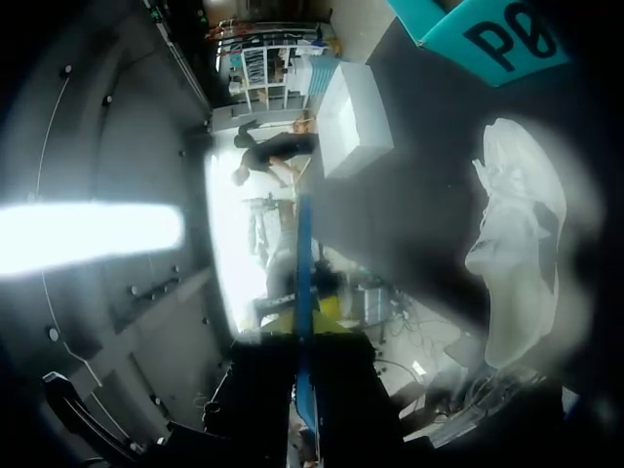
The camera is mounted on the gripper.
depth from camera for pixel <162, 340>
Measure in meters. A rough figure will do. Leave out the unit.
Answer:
2.43
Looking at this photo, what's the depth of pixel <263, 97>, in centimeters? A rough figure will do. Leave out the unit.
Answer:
380
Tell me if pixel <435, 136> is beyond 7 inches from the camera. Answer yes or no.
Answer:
Yes
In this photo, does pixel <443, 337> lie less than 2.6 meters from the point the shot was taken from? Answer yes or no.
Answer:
Yes
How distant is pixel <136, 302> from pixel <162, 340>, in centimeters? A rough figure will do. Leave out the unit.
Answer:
75
